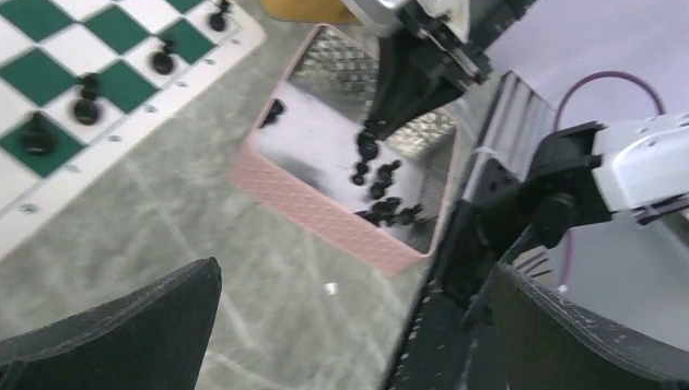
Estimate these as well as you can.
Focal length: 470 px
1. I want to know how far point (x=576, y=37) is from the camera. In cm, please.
60.6 cm
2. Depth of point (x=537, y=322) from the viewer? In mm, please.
103 mm
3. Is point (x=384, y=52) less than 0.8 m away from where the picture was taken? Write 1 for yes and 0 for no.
1
